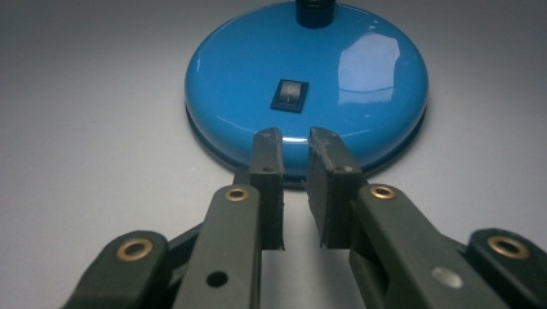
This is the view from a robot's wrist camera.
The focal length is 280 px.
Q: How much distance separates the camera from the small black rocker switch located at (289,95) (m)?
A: approximately 0.138m
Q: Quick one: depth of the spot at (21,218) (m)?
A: approximately 0.136m
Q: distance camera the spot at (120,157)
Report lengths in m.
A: approximately 0.155m
